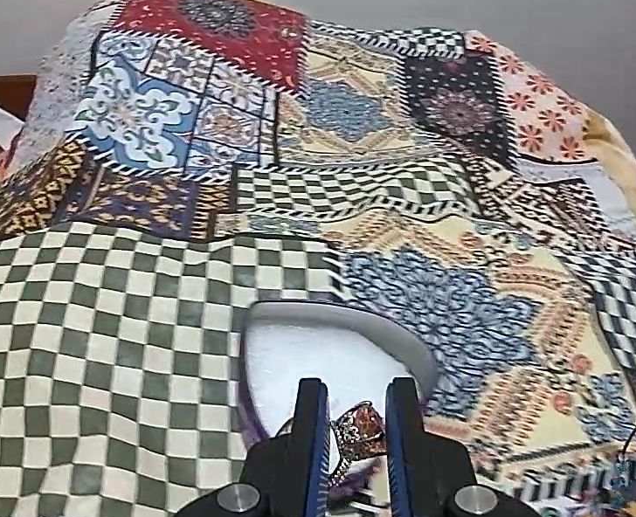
Q: Say the depth of point x=203, y=58. Give it in cm. No need to be exact.
A: 55 centimetres
Q: What's the depth of point x=16, y=10 in this frame, in cm? No need to be exact.
A: 118 centimetres
Q: How far from the camera would you say point x=412, y=119 is, in cm? No need to be exact.
A: 65 centimetres
